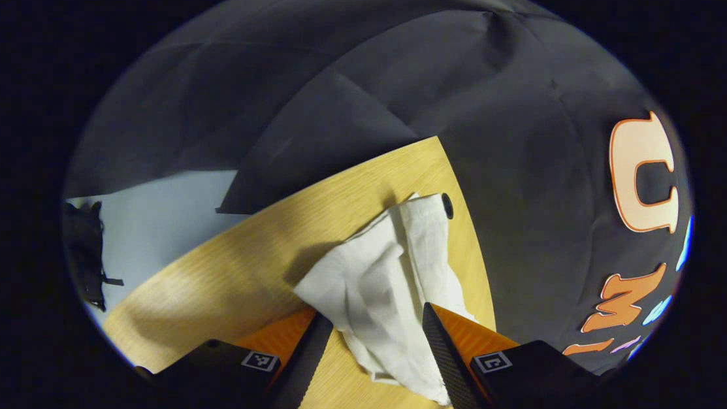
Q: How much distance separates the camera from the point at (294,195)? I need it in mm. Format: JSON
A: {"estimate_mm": 160}
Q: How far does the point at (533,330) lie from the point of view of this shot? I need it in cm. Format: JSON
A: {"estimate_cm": 46.9}
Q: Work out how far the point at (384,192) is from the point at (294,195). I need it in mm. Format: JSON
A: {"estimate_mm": 121}
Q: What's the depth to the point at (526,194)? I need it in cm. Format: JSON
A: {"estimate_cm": 37.4}
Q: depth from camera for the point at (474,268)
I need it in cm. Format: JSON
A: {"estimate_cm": 44.8}
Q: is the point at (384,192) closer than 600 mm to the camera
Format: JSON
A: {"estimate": true}
